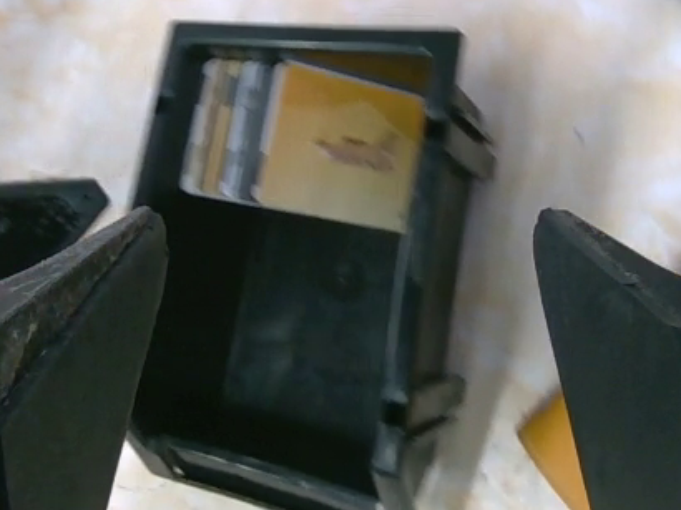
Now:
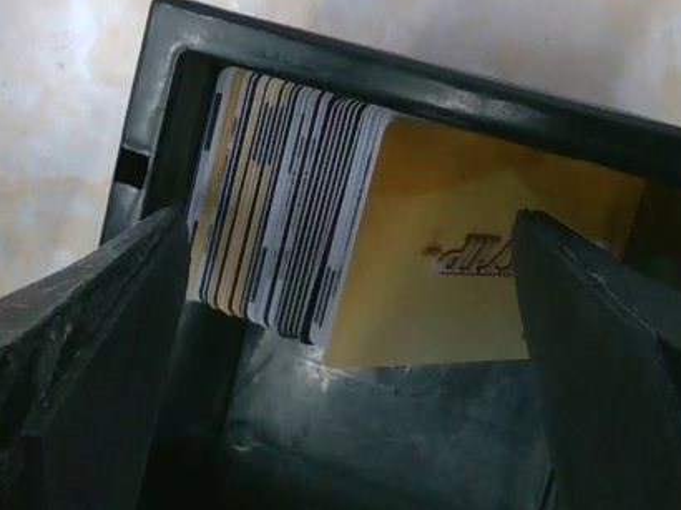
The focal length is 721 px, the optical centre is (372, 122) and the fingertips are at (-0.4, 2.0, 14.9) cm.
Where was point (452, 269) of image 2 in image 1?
[337, 158]
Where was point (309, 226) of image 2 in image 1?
[251, 133]
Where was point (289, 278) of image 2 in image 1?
[243, 166]
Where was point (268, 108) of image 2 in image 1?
[229, 76]
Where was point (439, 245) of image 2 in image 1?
[326, 140]
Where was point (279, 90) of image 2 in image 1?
[235, 65]
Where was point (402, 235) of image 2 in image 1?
[302, 131]
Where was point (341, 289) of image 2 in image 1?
[269, 165]
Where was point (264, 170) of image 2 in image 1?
[229, 109]
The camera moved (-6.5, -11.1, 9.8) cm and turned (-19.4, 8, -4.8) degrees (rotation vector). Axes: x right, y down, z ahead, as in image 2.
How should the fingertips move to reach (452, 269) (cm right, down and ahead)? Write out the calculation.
In image 1: (337, 158)
Lens distortion: small
Without the rotation = (337, 158) rotated by (19.4, -8, 4.8) degrees = (238, -102)
Shift in y = -102 - 269 = -371 px
Pixels from centre = -102 - 122 = -224 px
Depth = (focal length * move down - pixels from centre * move ahead) / shift = (721 * (-11.1) - (-224) * 9.8) / (-371) = (-8003.1 - (-2195.2)) / (-371) = -5807.9 / (-371) = 15.7 cm
Right of the camera = (x - centre x) * depth / focal length = (452 - 372) * 15.7 / 721 = 1.7 cm
Down from the camera = (y - centre y) * depth / focal length = (269 - 122) * 15.7 / 721 = 3.2 cm
From the fingertips = (right, down, depth) - fingertips = (1.7, 3.2, 15.7) - (-0.4, 2.0, 14.9) = (2.1, 1.2, 0.8) cm
Between the fingers? maybe
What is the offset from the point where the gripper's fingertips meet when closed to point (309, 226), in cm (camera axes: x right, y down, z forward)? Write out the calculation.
In image 1: (251, 133)
Lens distortion: small
Without the rotation = (251, 133) rotated by (19.4, -8, 4.8) degrees = (143, -140)
Shift in y = -140 - 226 = -366 px
Pixels from centre = -140 - 122 = -262 px
Depth = (focal length * move down - pixels from centre * move ahead) / shift = (721 * (-11.1) - (-262) * 9.8) / (-366) = (-8003.1 - (-2567.6)) / (-366) = -5435.5 / (-366) = 14.9 cm
Right of the camera = (x - centre x) * depth / focal length = (309 - 372) * 14.9 / 721 = -1.3 cm
Down from the camera = (y - centre y) * depth / focal length = (226 - 122) * 14.9 / 721 = 2.1 cm
From the fingertips = (right, down, depth) - fingertips = (-1.3, 2.1, 14.9) - (-0.4, 2.0, 14.9) = (-0.9, 0.1, 0.0) cm
Between the fingers? yes
